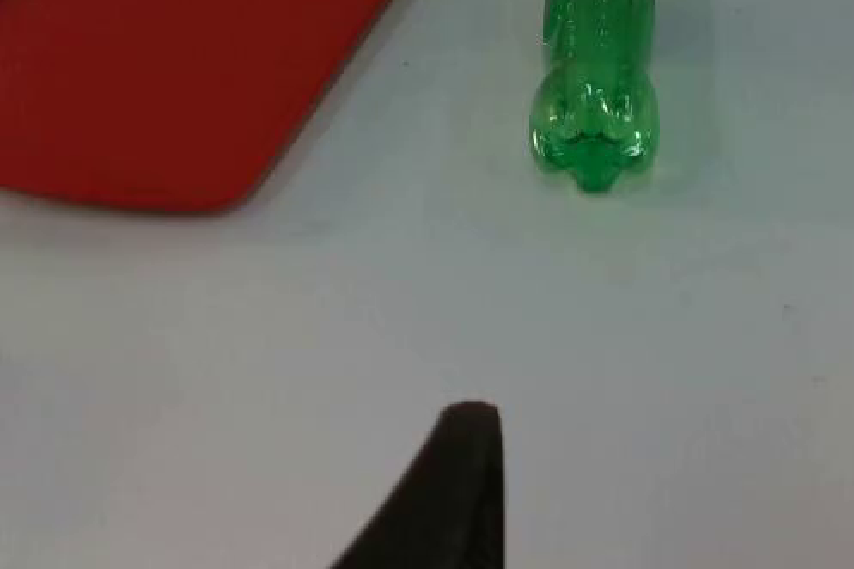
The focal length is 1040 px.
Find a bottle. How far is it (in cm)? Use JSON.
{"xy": [593, 112], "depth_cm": 47.4}
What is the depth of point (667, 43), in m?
0.571
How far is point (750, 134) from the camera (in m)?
0.525
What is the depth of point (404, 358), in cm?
45.0
